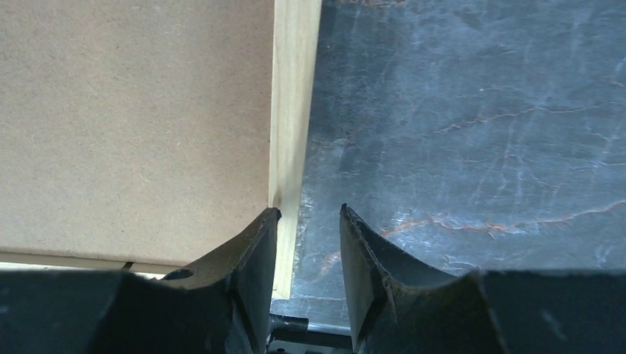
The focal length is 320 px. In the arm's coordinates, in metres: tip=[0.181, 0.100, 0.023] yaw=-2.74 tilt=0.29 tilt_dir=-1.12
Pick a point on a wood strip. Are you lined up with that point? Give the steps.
Wood strip: pixel (292, 99)
Going straight down, the gripper lands at: (309, 187)
Offset right in the image ≈ -0.006 m
Offset up in the image ≈ 0.053 m
Image right, in the arm's axes = (cos(yaw), sin(yaw)) = (cos(-2.74), sin(-2.74)) = (-0.920, -0.391)
Image up, in the arm's axes = (-sin(yaw), cos(yaw)) = (0.391, -0.920)
Move = offset right × image right + offset up × image up = -0.006 × (-0.920, -0.391) + 0.053 × (0.391, -0.920) = (0.026, -0.046) m
New position = tip + move = (0.181, 0.100) + (0.026, -0.046) = (0.207, 0.054) m
Distance to move = √(0.026² + (-0.046)²) = 0.053 m
Lined up (within 0.02 m)? 0.053 ≥ 0.02, so no
